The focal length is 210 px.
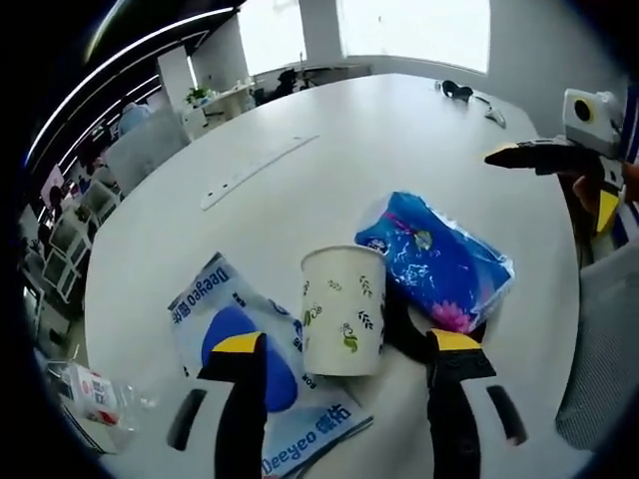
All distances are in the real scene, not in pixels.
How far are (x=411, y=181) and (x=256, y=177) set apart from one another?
0.264 m

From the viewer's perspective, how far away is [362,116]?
19.52 inches

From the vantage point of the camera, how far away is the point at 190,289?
186mm

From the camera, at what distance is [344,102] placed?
0.615 m

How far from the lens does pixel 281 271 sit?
21.7 cm

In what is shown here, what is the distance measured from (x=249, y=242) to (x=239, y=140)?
1.384ft

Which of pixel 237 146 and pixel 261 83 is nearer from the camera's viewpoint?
pixel 237 146

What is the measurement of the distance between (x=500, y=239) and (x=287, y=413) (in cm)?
29.8

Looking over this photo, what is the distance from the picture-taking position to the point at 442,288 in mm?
153

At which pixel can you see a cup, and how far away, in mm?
[342, 309], 119 mm

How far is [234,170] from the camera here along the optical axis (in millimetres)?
377

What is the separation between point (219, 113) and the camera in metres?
3.316

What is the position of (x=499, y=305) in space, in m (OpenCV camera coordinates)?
(0.163, 0.061, 0.164)

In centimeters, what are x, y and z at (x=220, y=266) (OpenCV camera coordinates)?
(-12.8, 2.2, 20.0)

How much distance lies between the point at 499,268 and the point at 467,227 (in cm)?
11.0

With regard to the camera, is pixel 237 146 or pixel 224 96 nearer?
pixel 237 146

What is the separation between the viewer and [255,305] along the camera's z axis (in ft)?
0.608

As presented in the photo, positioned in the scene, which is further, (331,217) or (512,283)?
(331,217)
